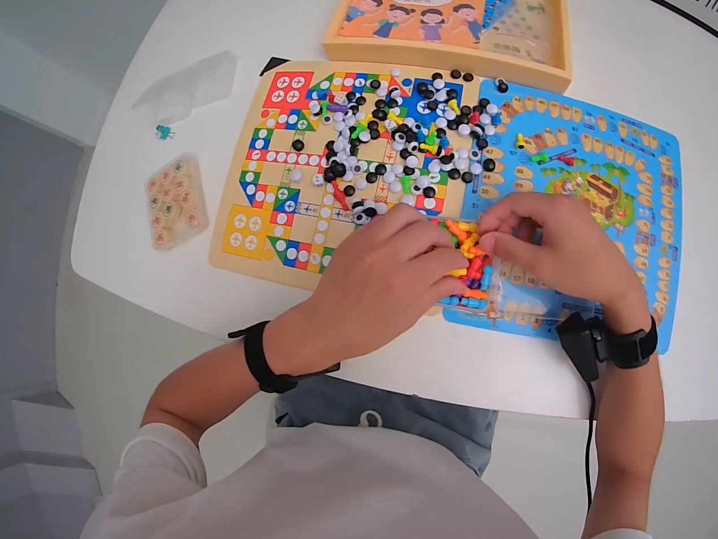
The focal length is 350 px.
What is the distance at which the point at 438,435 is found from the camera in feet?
1.450

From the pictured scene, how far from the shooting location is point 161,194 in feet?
1.342

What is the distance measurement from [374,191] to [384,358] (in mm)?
178

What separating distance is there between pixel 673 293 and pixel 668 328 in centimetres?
4.3

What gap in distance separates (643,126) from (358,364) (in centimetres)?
45.9

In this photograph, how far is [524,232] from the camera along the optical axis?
0.988 feet

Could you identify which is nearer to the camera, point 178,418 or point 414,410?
point 178,418

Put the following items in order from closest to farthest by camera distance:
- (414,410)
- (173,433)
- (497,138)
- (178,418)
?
(173,433) → (178,418) → (497,138) → (414,410)

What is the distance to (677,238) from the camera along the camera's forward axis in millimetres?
284

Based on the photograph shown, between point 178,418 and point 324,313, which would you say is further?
point 178,418

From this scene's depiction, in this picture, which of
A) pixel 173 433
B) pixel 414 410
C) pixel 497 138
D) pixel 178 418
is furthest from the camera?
pixel 414 410

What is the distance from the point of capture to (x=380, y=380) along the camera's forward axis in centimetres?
35.1

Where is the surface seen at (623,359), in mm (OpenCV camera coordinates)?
(227, 82, 228)

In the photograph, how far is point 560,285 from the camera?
24.8 centimetres

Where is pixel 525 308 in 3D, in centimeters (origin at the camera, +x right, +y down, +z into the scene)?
(17.0, 4.1, 32.5)

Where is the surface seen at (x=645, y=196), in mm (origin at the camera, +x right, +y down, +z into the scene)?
(337, -86, 298)

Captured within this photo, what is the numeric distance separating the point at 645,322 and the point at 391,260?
22.5cm

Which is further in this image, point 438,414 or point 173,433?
point 438,414

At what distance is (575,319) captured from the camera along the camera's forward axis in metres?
0.272

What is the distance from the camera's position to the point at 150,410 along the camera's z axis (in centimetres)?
29.5

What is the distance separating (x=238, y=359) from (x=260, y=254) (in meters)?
0.131

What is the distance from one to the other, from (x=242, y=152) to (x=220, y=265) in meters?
0.144

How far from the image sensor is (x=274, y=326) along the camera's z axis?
0.289m
